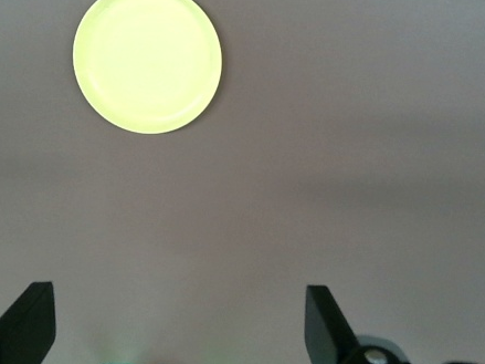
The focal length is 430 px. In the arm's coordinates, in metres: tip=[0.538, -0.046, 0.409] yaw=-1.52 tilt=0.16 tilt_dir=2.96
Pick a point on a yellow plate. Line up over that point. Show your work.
Yellow plate: pixel (147, 58)
Spot straight below the gripper: (212, 102)
Error right in the image ≈ -0.082 m
Error up in the image ≈ 0.059 m
Image right, in the arm's axes = (cos(yaw), sin(yaw)) = (cos(-1.52), sin(-1.52)) = (0.051, -0.999)
Image up, in the arm's axes = (-sin(yaw), cos(yaw)) = (0.999, 0.051)
Move = error right × image right + error up × image up = -0.082 × (0.051, -0.999) + 0.059 × (0.999, 0.051) = (0.055, 0.085) m
Goal = tip + move = (0.538, -0.046) + (0.055, 0.085) = (0.593, 0.039) m
Length of the move = √(0.055² + 0.085²) = 0.101 m
Already lined up (within 0.02 m)? 0.101 ≥ 0.02, so no
